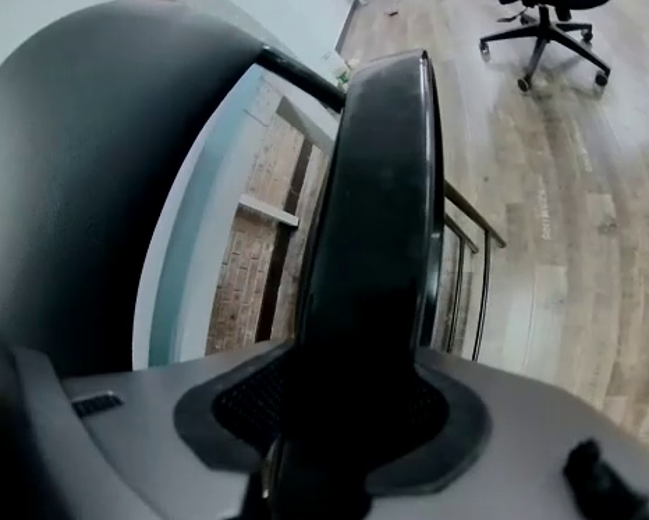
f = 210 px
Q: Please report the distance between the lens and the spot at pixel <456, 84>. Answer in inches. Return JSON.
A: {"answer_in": 29.1}
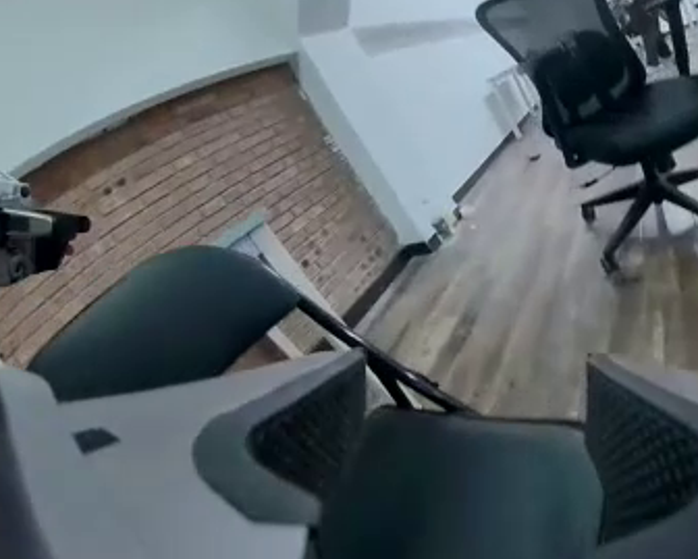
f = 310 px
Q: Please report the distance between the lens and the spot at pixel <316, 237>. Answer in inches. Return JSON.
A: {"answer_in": 70.2}
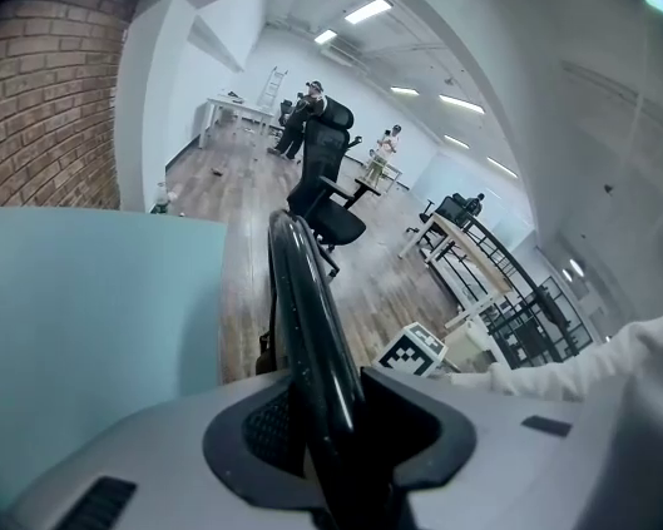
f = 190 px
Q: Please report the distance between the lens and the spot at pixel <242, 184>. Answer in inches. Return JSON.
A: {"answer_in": 84.0}
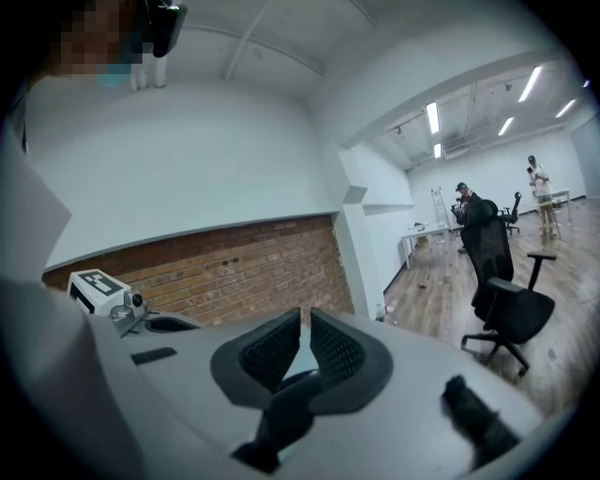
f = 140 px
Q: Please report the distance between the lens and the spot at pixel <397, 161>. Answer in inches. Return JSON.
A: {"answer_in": 166.9}
